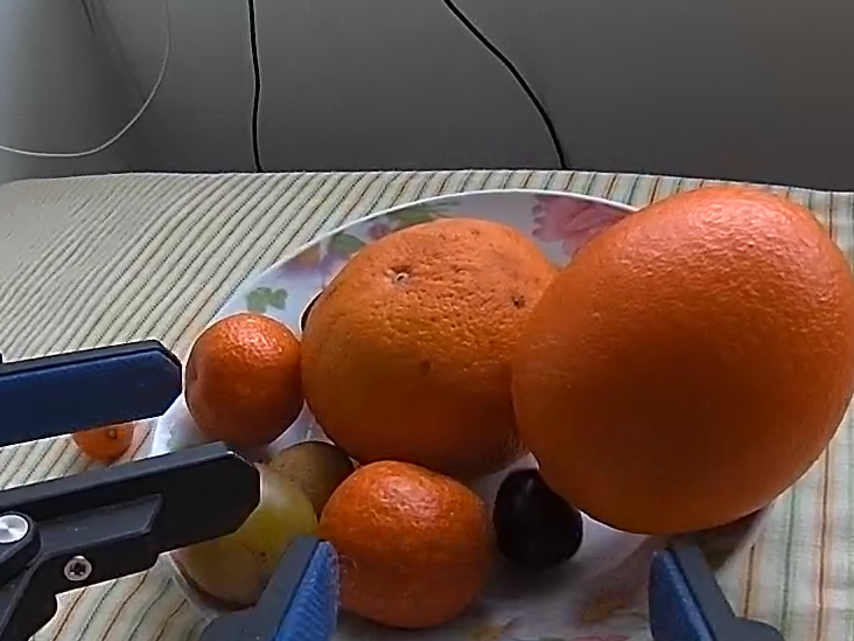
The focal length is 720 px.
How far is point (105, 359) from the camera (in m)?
0.147
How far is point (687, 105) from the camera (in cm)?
44.3
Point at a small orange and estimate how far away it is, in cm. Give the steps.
Pixel: (412, 540)
Endpoints: (321, 516), (486, 577)
Size in pixels = sqrt((486 - 321)^2 + (577 - 516)^2) = 176 px
Real size: about 3.7 cm
Distance from the camera = focal length * real size / size in pixels = 720 * 3.7 / 176 = 15.1 cm
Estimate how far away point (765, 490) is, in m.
0.127
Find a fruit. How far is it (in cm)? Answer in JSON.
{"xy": [685, 370], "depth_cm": 11.9}
